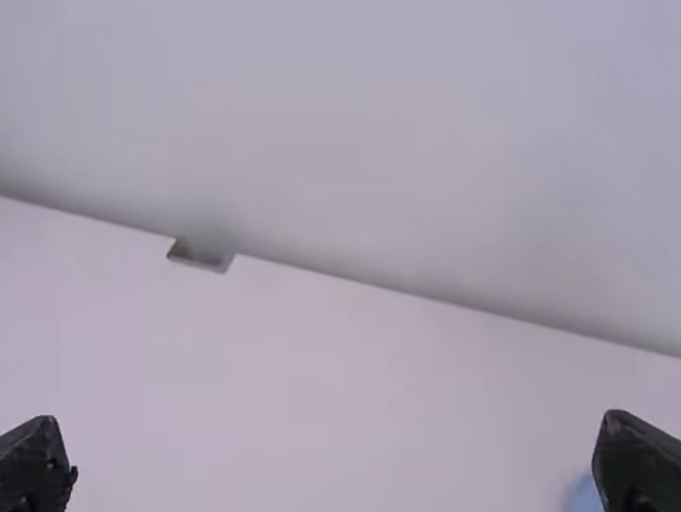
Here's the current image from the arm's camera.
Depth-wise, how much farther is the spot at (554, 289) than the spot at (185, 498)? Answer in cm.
14.5
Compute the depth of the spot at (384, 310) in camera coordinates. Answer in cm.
52.5
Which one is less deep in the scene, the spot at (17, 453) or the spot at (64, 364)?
spot at (17, 453)
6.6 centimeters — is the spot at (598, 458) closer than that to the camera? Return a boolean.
false
